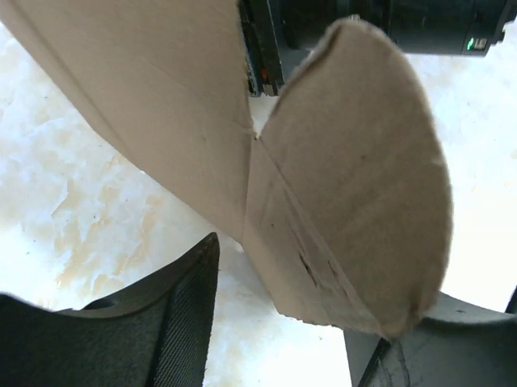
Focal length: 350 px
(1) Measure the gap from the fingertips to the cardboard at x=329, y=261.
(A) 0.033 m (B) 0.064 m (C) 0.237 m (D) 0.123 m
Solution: B
